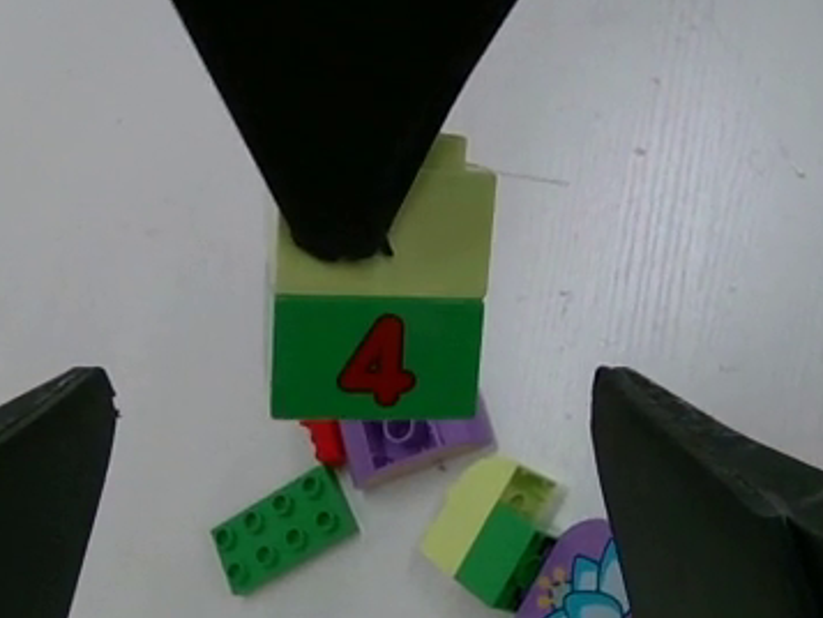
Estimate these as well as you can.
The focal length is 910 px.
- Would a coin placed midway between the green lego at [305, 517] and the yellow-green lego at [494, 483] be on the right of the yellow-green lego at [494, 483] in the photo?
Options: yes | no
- no
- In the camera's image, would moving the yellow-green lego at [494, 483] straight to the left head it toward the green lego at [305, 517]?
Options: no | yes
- yes
